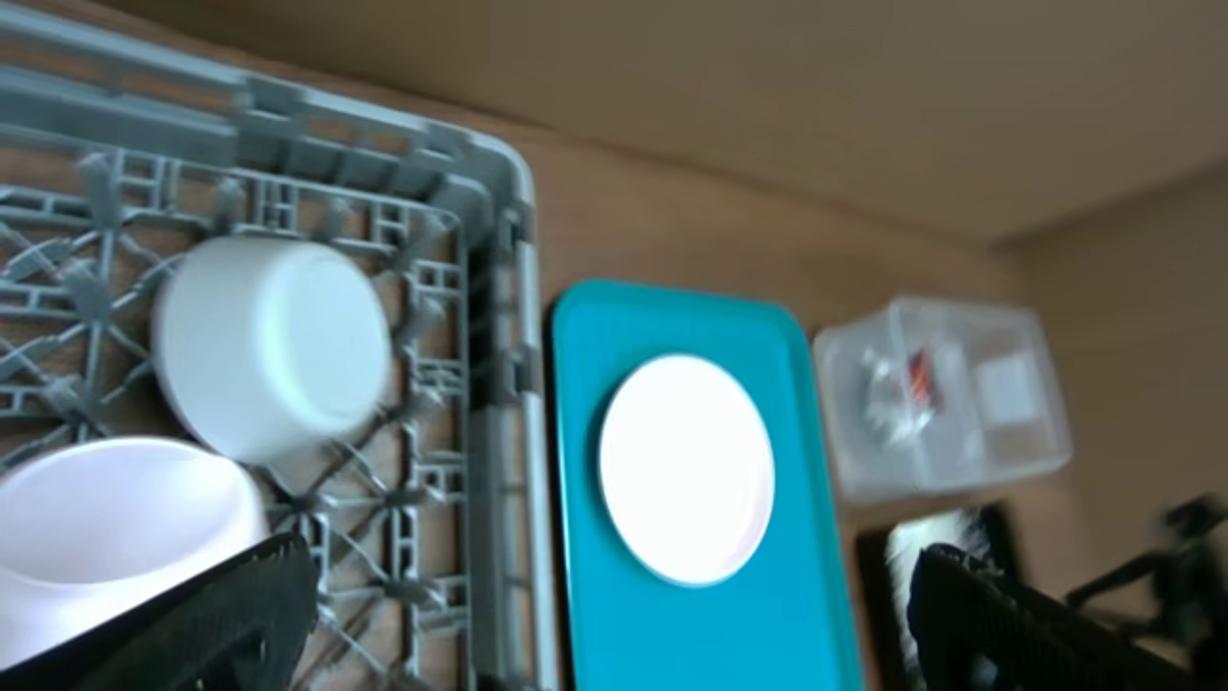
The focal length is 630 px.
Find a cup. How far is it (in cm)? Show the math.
Location: (271, 325)
Opposite edges: (159, 380), (379, 301)
Span in the image = √((379 - 159)² + (380 - 301)²) = 234 px
Physical span ≈ 11.1 cm
Depth = focal length × physical span / span in the image = 630 × 11.1 / 234 = 29.9 cm
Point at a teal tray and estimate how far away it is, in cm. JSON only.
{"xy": [753, 632], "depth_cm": 54.1}
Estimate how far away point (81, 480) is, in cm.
25.8
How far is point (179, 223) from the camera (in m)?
0.364
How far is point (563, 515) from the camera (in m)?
0.459
